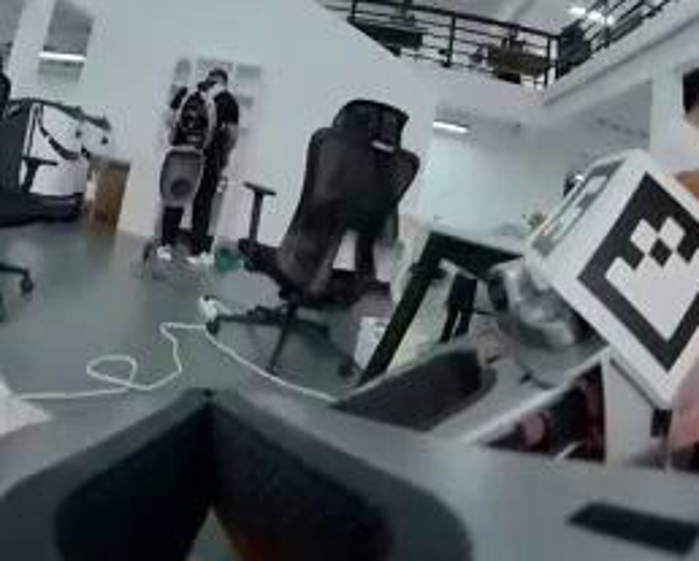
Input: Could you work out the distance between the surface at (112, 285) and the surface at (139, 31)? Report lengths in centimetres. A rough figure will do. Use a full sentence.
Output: The surface at (139, 31) lies at a distance from the surface at (112, 285) of about 320 cm.
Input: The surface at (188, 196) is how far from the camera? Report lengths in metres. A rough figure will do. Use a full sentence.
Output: The distance from the camera to the surface at (188, 196) is 2.74 m.
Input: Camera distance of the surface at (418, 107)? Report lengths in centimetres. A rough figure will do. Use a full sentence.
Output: Looking through the camera, the surface at (418, 107) is about 386 cm away.
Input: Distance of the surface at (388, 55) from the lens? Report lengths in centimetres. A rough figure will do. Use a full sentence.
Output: Seen from the camera, the surface at (388, 55) lies at a depth of 374 cm.
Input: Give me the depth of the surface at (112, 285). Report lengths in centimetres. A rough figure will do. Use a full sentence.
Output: The estimated depth of the surface at (112, 285) from the camera is 196 cm.
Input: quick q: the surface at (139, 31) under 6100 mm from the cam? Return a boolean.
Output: True
